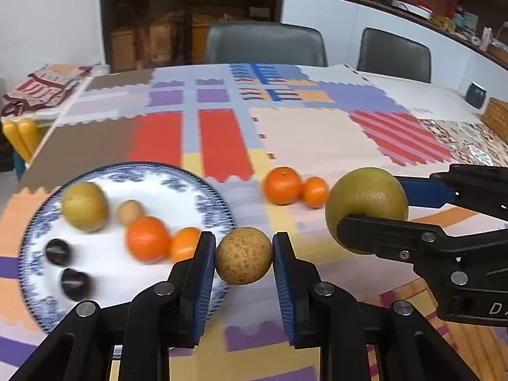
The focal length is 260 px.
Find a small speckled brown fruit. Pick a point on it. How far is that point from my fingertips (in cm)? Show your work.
Where the fingertips would meet: pixel (243, 241), depth ≈ 13.1 cm
Small speckled brown fruit: pixel (243, 257), depth ≈ 10.9 cm
Forward = object depth − fingertip depth = 10.9 − 13.1 = -2.2 cm
Right of the fingertips ≈ 0.0 cm
Down from the fingertips ≈ 0.1 cm
Total distance = √(forward² + right² + down²) = √((-2.2)² + 0.0² + 0.1²) = 2.2 cm
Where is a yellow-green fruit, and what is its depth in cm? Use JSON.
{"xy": [85, 206], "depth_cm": 20.4}
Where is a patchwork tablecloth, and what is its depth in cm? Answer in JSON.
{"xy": [303, 139], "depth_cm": 38.5}
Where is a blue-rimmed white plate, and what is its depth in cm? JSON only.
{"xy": [165, 182], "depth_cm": 28.0}
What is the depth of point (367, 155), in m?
0.366
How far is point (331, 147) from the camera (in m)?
0.374
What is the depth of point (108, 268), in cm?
20.0
